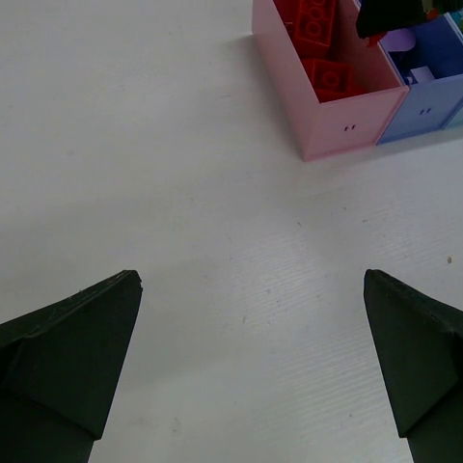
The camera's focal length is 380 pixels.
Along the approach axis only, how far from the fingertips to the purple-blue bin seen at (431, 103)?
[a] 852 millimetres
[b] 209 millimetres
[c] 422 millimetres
b
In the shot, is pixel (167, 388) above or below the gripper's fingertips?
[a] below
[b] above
a
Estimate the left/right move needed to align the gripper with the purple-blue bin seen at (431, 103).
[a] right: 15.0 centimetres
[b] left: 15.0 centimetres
a
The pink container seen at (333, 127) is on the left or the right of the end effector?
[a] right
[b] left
a
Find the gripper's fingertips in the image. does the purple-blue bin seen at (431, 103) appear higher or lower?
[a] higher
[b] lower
a
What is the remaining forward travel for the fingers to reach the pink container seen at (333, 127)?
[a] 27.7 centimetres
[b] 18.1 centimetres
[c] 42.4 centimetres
b
